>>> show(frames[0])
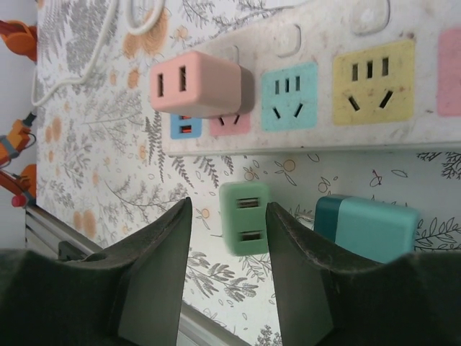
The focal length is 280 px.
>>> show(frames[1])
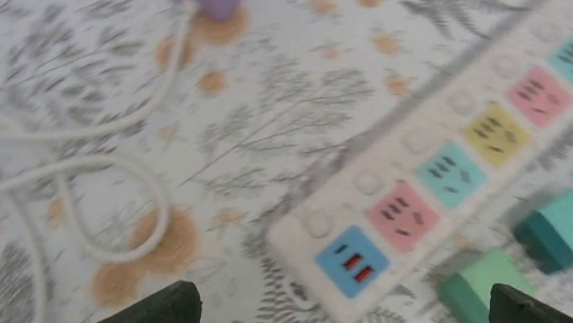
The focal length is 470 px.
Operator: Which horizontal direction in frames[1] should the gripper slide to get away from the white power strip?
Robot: left
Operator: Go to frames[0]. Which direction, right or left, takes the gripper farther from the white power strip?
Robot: left
